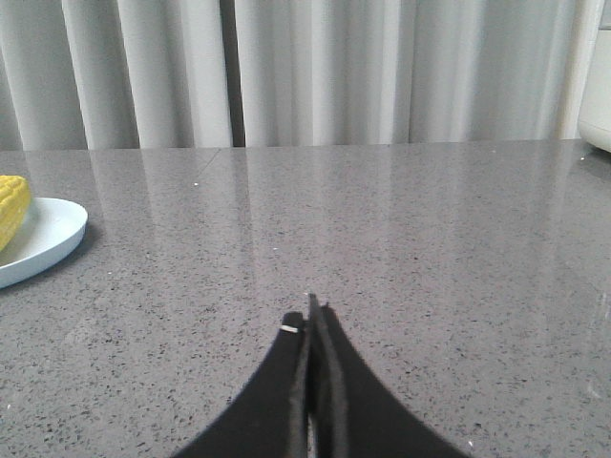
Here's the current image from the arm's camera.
Query: Need the farther of the spot at pixel 389,421 and the spot at pixel 589,224 from the camera.
Result: spot at pixel 589,224
Query: Which would the camera see as farther away: the spot at pixel 363,350 or the spot at pixel 275,363?
Result: spot at pixel 363,350
Query: So how much further back is the spot at pixel 368,205 than the spot at pixel 346,394, then in mm?
Result: 423
Query: Checking: how far is the spot at pixel 51,33 from my camera right now in mm?
Result: 740
